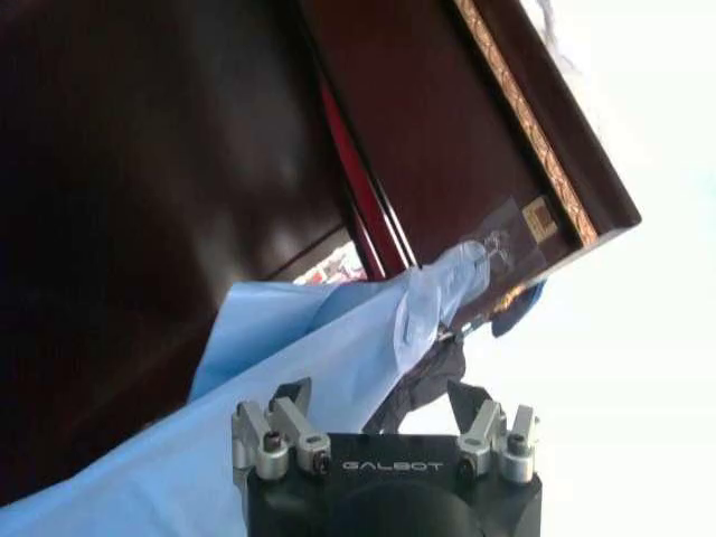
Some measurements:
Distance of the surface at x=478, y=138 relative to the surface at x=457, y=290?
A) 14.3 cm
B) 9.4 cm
A) 14.3 cm
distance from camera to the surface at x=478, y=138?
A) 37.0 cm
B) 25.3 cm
A) 37.0 cm
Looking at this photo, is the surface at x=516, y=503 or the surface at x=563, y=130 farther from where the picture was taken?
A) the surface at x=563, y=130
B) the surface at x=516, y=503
A) the surface at x=563, y=130
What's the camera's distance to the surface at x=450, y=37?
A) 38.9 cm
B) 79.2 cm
A) 38.9 cm
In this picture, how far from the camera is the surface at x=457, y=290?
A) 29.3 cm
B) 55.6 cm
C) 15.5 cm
A) 29.3 cm
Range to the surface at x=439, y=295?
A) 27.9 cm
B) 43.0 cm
A) 27.9 cm
